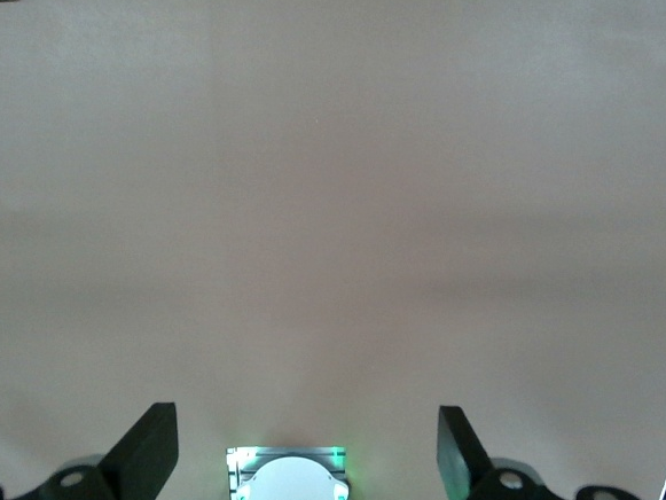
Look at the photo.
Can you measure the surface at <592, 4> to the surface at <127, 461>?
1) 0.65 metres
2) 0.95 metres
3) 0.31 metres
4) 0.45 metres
1
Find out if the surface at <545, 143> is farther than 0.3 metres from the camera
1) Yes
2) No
1
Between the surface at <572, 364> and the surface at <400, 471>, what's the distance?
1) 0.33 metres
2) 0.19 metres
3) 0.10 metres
1
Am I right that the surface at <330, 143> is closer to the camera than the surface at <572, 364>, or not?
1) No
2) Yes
2
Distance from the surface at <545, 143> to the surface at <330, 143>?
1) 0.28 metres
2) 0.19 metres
1
